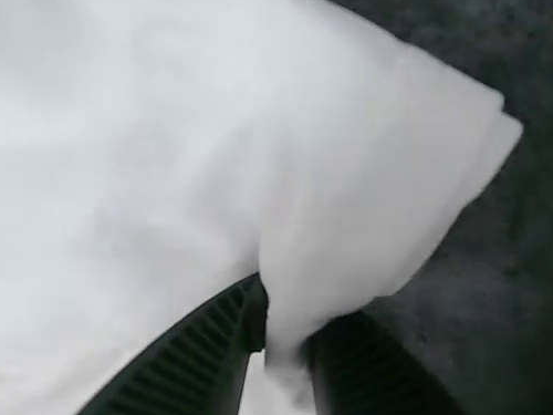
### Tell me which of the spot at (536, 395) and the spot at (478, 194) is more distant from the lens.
I think the spot at (536, 395).

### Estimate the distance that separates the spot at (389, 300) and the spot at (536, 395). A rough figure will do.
Roughly 0.06 meters in a straight line.

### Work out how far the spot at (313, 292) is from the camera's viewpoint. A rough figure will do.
0.12 meters.

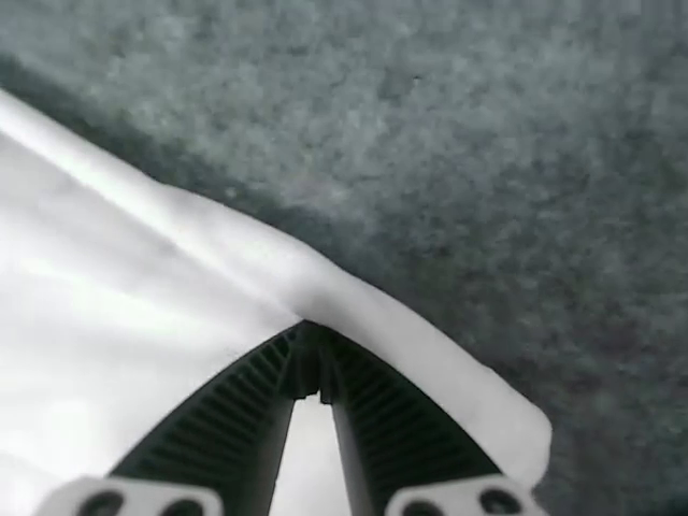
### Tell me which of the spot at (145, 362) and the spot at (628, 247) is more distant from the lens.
I think the spot at (145, 362).

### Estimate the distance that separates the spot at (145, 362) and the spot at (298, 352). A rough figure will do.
Roughly 0.05 meters in a straight line.

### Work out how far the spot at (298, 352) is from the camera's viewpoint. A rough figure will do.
0.12 meters.

